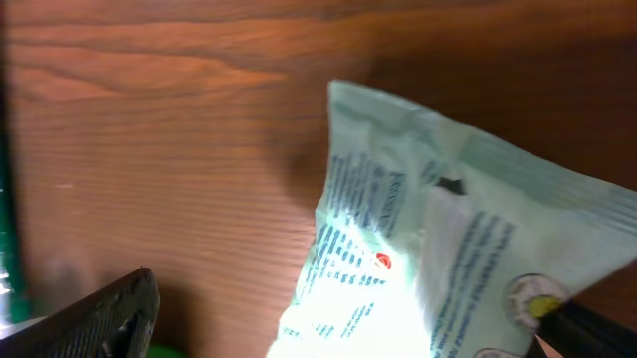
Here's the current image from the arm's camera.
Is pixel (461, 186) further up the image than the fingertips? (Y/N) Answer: Y
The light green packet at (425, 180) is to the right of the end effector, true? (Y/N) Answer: Y
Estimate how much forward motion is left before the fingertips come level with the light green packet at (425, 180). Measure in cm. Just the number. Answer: 0.5
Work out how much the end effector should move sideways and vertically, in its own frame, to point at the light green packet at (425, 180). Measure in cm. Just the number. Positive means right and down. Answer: 2.9, -3.5
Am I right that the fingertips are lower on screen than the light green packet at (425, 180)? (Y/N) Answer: Y
